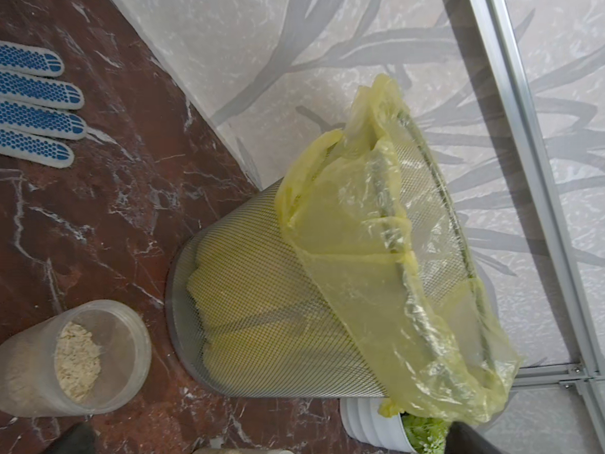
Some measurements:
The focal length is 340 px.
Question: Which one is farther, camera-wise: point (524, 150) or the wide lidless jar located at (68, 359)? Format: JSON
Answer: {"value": "point (524, 150)"}

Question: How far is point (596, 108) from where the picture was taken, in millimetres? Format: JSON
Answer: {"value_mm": 490}

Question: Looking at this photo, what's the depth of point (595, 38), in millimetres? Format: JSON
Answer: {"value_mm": 446}

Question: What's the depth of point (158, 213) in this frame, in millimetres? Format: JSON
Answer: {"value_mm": 415}

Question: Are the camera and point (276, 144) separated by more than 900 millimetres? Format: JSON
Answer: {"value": false}

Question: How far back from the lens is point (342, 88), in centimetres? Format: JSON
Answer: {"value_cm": 52.7}

